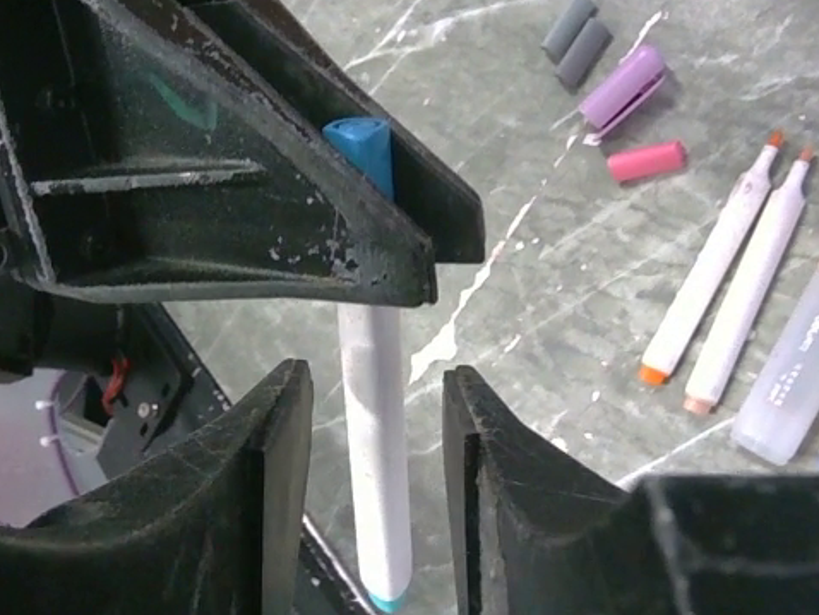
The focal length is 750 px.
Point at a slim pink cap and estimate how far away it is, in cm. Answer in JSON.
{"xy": [643, 161], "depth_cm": 32.1}
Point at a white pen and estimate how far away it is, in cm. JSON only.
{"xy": [749, 191], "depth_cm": 29.1}
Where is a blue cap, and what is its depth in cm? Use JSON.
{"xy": [355, 136], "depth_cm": 13.7}
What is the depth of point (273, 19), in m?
0.152
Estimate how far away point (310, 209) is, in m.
0.133
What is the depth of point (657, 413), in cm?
31.1
